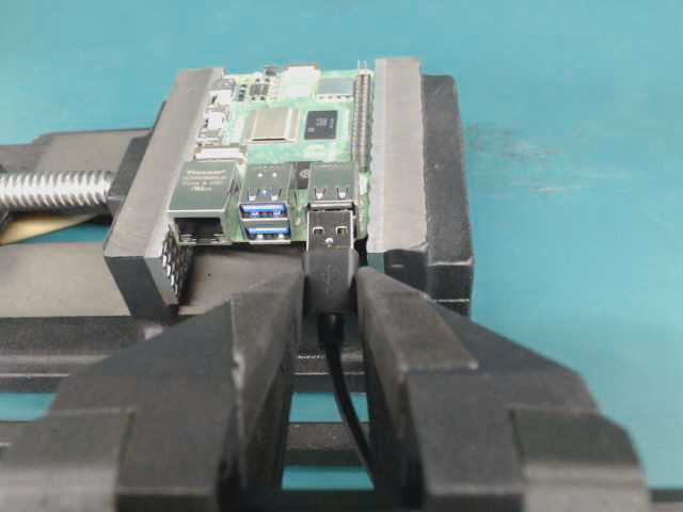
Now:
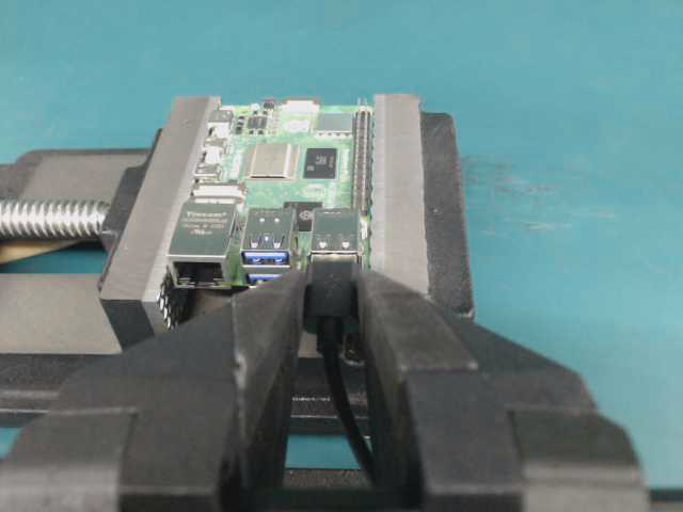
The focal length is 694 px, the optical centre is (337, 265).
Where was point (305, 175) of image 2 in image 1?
[306, 136]
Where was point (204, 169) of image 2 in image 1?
[206, 133]
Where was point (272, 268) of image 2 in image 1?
[271, 221]
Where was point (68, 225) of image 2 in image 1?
[77, 195]
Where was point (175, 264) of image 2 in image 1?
[176, 220]
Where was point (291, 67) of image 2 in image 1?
[299, 47]
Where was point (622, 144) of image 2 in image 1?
[632, 106]
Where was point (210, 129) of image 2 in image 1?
[213, 97]
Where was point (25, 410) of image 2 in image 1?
[38, 374]
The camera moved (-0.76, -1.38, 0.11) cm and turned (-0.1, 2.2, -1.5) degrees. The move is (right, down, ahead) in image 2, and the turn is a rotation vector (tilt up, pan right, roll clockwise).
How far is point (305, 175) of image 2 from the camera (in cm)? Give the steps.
Same point in image 1: (306, 136)
Lens distortion: small
Corrected for the turn = (306, 136) rotated by (0.1, -2.2, 1.5) degrees = (283, 133)
Parallax in y = 133 - 175 = -42 px
Pixels from centre = 133 - 265 = -132 px
Depth = (focal length * move down - pixels from centre * move ahead) / parallax = (694 * (-1.38) - (-132) * 0.11) / (-42) = (-957.72 - (-14.52)) / (-42) = -943.2 / (-42) = 22.5 cm
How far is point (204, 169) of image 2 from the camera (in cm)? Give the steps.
Same point in image 1: (206, 133)
Lens distortion: small
Corrected for the turn = (206, 133) rotated by (0.1, -2.2, 1.5) degrees = (182, 127)
Parallax in y = 127 - 169 = -42 px
Pixels from centre = 127 - 265 = -138 px
Depth = (focal length * move down - pixels from centre * move ahead) / parallax = (694 * (-1.38) - (-138) * 0.11) / (-42) = (-957.72 - (-15.18)) / (-42) = -942.54 / (-42) = 22.4 cm
